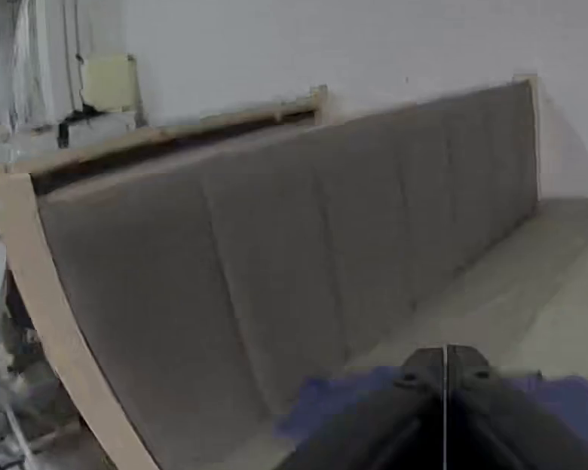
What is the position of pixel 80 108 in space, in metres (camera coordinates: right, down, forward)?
(-2.071, -1.057, 3.708)

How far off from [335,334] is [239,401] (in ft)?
0.569

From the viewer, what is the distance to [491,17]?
104.3 centimetres

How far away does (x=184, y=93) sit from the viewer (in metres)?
2.810

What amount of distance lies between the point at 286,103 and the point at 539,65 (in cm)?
92.6

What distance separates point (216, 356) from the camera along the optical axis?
1.654 ft

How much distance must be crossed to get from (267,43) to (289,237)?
163.2cm

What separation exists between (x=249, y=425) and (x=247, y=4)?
77.37 inches

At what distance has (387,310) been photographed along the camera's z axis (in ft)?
2.271

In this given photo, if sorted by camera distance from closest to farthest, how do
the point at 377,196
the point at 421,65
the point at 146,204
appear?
the point at 146,204
the point at 377,196
the point at 421,65

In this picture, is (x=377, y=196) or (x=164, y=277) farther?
(x=377, y=196)

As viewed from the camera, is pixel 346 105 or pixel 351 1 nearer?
pixel 351 1

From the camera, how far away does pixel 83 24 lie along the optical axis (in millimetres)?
3666

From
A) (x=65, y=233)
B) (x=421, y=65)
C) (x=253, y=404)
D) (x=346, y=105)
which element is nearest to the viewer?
(x=65, y=233)

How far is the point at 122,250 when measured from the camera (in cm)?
42.0

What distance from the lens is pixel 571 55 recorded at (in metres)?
0.898

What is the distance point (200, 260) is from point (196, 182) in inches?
3.27

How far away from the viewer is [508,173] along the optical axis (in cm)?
91.9

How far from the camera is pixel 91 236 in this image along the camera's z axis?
39.8cm

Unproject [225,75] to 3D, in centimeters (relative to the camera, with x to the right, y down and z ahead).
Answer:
(-42.1, -85.9, 230.7)

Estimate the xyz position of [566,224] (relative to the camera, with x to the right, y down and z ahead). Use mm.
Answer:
(659, -13, 900)

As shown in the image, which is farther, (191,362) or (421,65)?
(421,65)

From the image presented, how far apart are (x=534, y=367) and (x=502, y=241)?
1.537 feet
